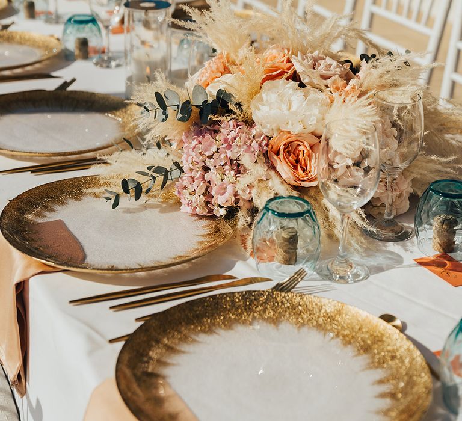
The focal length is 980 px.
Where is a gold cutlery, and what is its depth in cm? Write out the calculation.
Location: (277, 288)
Edges: (109, 340), (304, 277)
Apparent size = √((304 − 109)² + (340 − 277)²) = 205 px
True size ≈ 21.3 cm
Distance from the camera = focal length × true size ÷ apparent size = 980 × 21.3 ÷ 205 = 101.8 cm
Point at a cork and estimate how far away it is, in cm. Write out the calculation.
Location: (444, 233)
Edges: (443, 252), (445, 215)
Apparent size = √((445 − 443)² + (252 − 215)²) = 37 px
True size ≈ 4.2 cm
Distance from the camera = focal length × true size ÷ apparent size = 980 × 4.2 ÷ 37 = 111.2 cm
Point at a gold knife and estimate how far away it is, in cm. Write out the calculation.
Location: (150, 289)
Edges: (69, 302), (234, 276)
Apparent size = √((234 − 69)² + (302 − 276)²) = 167 px
True size ≈ 17.2 cm
Distance from the camera = focal length × true size ÷ apparent size = 980 × 17.2 ÷ 167 = 100.9 cm
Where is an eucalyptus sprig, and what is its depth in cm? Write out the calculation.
Location: (188, 105)
Edges: (142, 107), (236, 103)
Apparent size = √((236 − 142)² + (107 − 103)²) = 94 px
True size ≈ 10.8 cm
Distance from the camera = focal length × true size ÷ apparent size = 980 × 10.8 ÷ 94 = 112.6 cm
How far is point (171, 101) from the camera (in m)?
1.139
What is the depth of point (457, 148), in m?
1.217
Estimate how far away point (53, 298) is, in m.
0.992
